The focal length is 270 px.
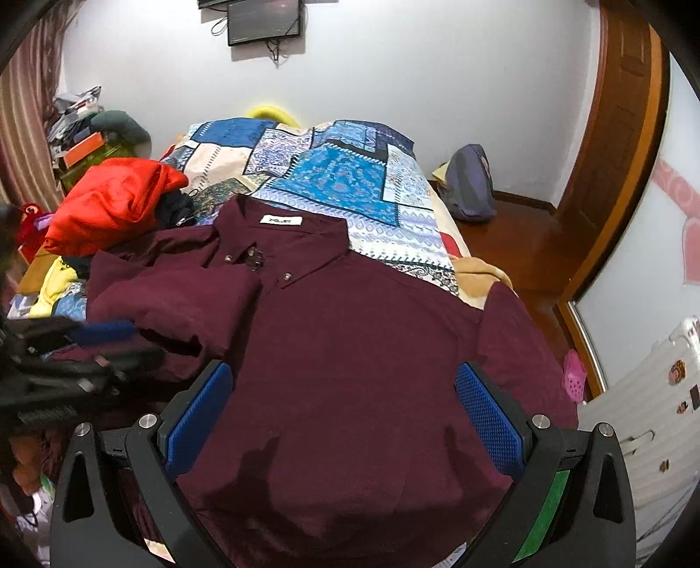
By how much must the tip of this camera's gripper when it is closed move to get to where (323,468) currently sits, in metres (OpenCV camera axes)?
(-0.015, 0.093, 0.035)

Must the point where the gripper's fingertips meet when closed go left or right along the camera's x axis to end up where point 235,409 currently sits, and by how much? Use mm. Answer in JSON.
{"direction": "left", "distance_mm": 87}

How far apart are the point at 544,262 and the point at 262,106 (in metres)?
1.768

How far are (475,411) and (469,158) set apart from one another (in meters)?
1.536

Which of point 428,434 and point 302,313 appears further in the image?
point 302,313

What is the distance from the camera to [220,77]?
102.1 centimetres

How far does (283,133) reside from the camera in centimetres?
70.7

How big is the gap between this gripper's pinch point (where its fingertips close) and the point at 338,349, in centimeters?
12.7

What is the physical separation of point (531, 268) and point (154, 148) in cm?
234.7

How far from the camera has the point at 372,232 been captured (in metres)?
0.431

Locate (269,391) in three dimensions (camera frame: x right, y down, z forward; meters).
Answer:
(-0.061, 0.086, 0.210)

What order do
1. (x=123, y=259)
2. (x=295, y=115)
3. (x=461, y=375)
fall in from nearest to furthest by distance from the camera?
(x=461, y=375), (x=123, y=259), (x=295, y=115)

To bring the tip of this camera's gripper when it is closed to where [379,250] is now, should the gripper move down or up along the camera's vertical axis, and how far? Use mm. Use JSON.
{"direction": "up", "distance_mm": 95}

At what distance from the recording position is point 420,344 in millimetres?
268

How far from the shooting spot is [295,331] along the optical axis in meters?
0.264

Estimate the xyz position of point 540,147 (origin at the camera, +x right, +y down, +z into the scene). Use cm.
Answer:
(131.7, -94.0, 124.0)

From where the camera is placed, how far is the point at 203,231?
34.0cm

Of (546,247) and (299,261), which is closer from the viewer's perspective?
(299,261)

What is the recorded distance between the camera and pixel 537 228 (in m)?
1.406

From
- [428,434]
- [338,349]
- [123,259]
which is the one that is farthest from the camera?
[123,259]

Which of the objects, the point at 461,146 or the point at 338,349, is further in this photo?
the point at 461,146

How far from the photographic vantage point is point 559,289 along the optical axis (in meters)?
1.040

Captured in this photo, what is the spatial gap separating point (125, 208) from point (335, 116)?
4.294ft

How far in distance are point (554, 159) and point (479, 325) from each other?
1900 millimetres

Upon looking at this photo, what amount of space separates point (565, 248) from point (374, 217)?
1630 millimetres

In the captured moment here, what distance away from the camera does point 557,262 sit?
1.189 metres

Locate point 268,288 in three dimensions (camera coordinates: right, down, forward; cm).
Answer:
(-8.6, -0.1, 30.8)
